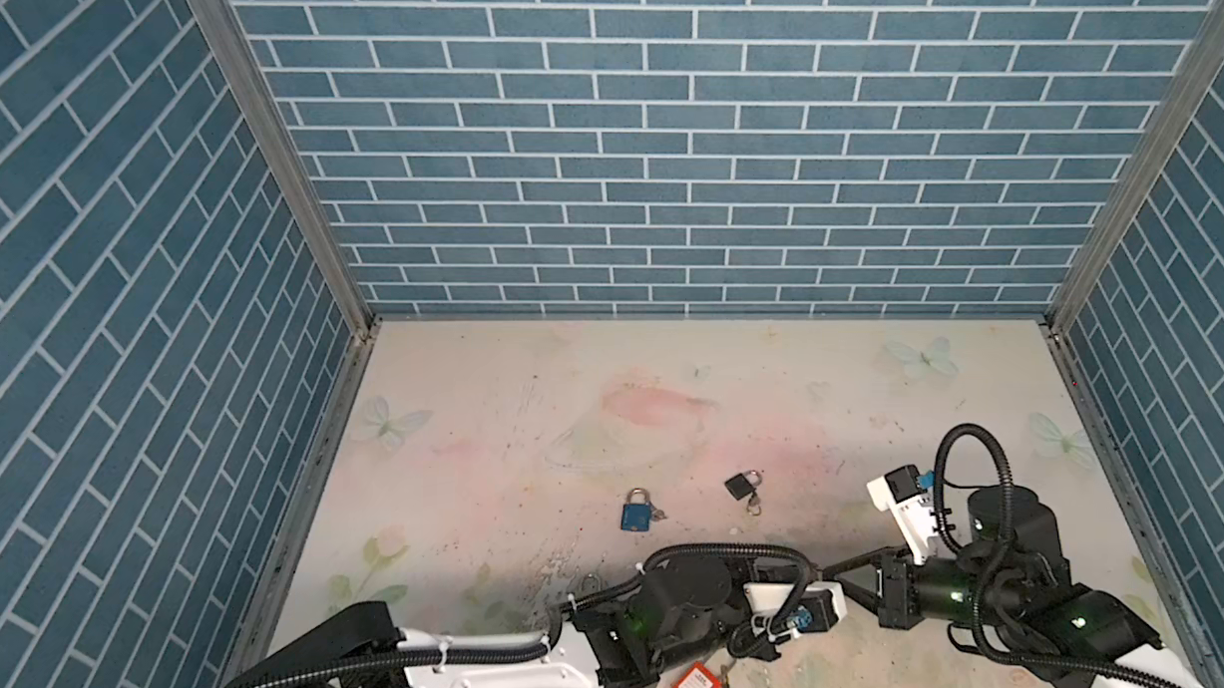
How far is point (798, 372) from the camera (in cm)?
117.4
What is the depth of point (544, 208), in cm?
110.5
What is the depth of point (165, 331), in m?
0.80
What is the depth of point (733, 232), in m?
1.14
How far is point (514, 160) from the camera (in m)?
1.04
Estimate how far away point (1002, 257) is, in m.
1.19
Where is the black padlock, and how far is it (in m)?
(740, 486), 1.026 m
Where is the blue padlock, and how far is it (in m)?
(635, 514), 0.993 m
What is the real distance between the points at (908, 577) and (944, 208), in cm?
65.0
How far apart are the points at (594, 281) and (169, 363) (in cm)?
60.5
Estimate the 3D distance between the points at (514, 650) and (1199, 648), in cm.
89.4
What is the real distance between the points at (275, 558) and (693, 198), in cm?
77.7
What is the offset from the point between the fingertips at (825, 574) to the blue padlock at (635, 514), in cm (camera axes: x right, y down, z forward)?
-21.1, -2.1, 23.6
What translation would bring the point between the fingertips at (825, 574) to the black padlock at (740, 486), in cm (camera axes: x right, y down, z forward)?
-6.7, -5.4, 26.9
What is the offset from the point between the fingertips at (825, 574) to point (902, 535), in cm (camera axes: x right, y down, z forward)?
6.0, -5.3, -6.3
